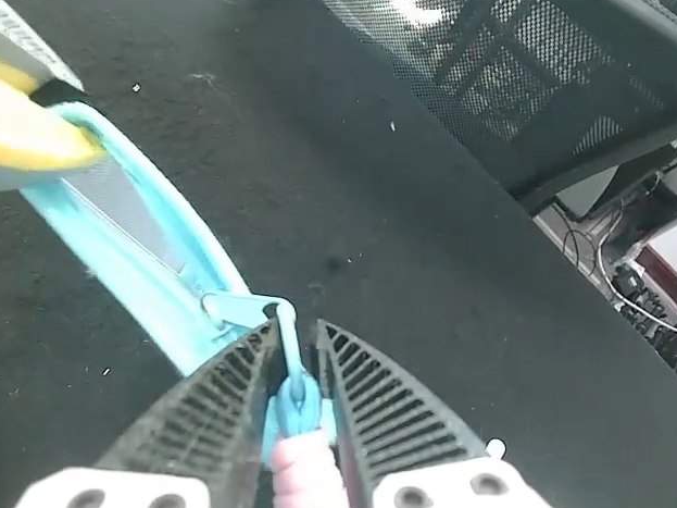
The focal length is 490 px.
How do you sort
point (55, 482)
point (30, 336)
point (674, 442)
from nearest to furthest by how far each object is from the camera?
1. point (55, 482)
2. point (30, 336)
3. point (674, 442)

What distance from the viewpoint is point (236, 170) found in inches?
15.37

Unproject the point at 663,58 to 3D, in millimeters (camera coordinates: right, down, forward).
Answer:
(250, -151, 378)

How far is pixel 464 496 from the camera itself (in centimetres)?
7.5

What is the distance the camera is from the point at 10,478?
0.844 ft

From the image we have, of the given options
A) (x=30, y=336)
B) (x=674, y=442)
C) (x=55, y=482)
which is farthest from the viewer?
(x=674, y=442)

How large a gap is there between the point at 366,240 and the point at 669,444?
0.29 metres

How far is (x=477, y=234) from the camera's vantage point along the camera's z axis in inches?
17.20

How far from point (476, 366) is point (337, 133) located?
0.23m

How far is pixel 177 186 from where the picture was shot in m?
0.37

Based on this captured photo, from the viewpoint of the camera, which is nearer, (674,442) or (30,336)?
(30,336)

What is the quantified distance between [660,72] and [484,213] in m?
0.17

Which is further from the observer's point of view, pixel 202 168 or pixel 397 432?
pixel 202 168

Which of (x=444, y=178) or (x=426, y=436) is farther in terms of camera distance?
(x=444, y=178)

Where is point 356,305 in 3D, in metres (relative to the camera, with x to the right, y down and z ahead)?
(0.014, 0.038, 0.368)

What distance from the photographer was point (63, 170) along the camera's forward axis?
0.525 ft

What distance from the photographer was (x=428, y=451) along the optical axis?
8.7 centimetres

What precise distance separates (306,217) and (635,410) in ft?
1.01

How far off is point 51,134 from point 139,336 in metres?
0.18

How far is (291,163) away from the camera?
0.41m

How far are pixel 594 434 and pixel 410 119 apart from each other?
31.4 centimetres

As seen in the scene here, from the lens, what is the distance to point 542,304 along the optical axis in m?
0.42

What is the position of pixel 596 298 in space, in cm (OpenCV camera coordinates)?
(23.0, 4.0, 44.4)
